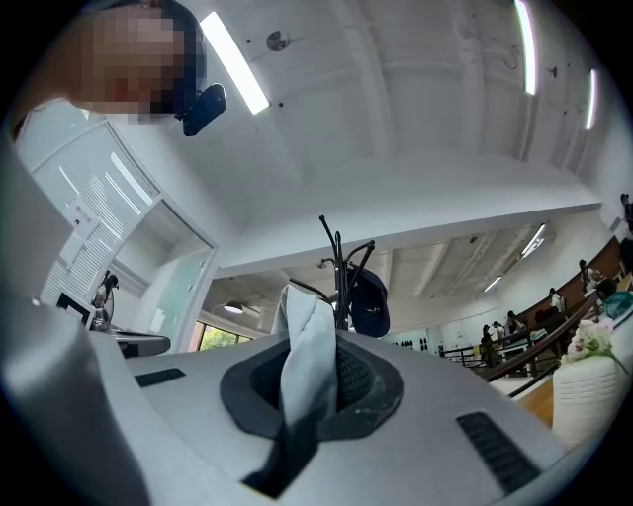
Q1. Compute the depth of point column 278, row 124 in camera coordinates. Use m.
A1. 1.79 metres.

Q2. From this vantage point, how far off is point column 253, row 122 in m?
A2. 1.72 metres.

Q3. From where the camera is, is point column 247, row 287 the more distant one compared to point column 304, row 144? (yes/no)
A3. Yes.

